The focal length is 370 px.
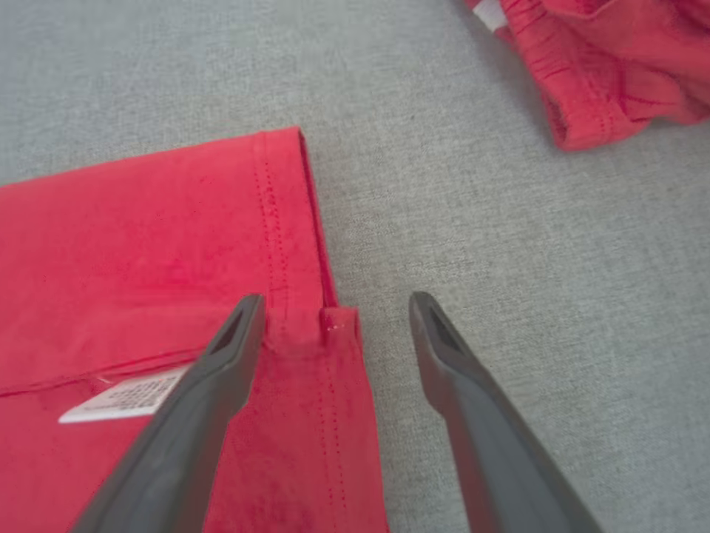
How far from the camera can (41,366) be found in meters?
0.12

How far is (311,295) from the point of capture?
0.12 metres

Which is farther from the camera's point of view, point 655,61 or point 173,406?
point 655,61

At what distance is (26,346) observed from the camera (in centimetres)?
12.7

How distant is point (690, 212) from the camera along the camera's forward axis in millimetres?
141

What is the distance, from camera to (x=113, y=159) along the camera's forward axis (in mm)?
153

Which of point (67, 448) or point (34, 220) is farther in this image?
point (34, 220)

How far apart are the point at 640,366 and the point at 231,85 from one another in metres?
0.20

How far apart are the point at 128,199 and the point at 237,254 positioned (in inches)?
1.95

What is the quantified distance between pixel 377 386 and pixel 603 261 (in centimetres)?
9.6

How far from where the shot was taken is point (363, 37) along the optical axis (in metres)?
0.17

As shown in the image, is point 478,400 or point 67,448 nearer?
point 478,400

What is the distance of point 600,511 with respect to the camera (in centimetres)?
11.0

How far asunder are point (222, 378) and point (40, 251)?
0.377 feet

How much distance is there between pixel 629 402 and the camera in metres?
0.12

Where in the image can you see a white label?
(123, 396)

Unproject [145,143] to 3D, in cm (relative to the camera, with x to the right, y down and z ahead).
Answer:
(-9.0, -5.3, 15.6)

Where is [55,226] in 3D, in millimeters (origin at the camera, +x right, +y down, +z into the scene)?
(-118, -16, 138)
